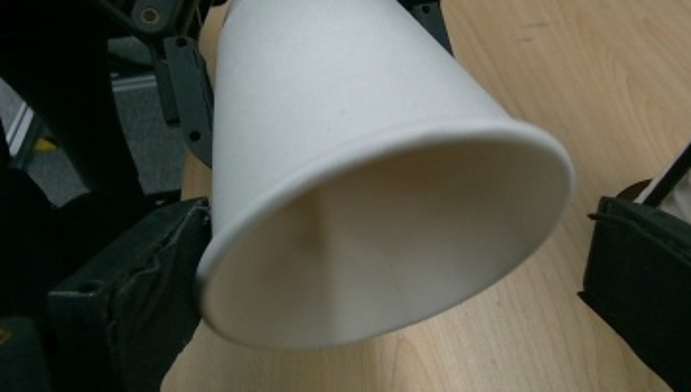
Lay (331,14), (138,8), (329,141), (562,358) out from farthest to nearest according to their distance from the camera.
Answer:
(562,358)
(138,8)
(331,14)
(329,141)

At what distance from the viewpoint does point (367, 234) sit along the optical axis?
136mm

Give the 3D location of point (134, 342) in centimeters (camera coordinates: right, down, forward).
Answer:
(-3.2, 2.3, 6.6)

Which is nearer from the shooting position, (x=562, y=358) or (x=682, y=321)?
(x=682, y=321)

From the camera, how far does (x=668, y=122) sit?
0.301 meters

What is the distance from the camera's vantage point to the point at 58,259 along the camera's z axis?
10.67 inches

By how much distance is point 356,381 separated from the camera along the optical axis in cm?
21.9

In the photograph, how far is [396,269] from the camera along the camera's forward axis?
0.132m

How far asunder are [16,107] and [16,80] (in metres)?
1.038

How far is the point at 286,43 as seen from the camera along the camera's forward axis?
0.087 meters

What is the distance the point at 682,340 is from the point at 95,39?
1.393 ft

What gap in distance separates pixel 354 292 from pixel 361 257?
1.1cm

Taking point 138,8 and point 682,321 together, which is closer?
point 682,321

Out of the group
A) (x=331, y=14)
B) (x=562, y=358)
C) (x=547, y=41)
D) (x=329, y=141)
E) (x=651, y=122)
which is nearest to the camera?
(x=329, y=141)

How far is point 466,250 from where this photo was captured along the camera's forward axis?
0.395ft

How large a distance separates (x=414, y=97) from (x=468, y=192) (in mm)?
56

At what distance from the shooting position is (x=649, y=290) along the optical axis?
0.226ft

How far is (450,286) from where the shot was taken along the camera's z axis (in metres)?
0.124

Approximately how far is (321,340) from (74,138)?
433 mm

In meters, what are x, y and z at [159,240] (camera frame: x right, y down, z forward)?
(-0.032, 0.008, 0.073)

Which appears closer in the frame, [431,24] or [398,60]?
[398,60]

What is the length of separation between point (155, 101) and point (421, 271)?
1.320 metres

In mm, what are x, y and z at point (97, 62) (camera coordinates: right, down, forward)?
(-232, -125, 397)
